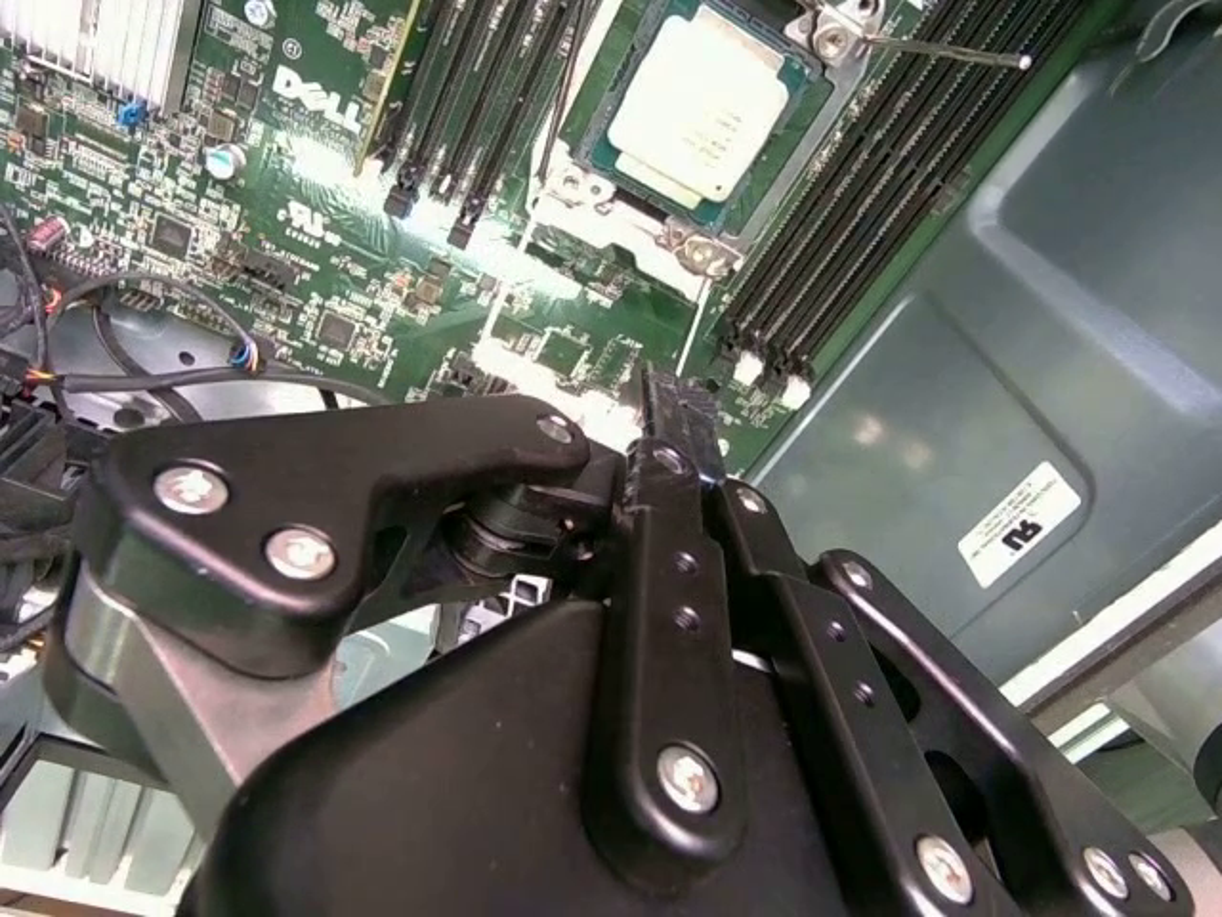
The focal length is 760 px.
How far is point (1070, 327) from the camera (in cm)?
18.5
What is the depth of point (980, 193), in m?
0.238
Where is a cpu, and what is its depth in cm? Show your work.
Position in the image: (703, 106)
Edges: (635, 72), (762, 145)
Span in pixels = √((762 − 635)² + (145 − 72)²) = 146 px
Physical span ≈ 4.3 cm
Distance = focal length × physical span / span in pixels = 760 × 4.3 / 146 = 22.4 cm
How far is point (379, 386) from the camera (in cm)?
27.9
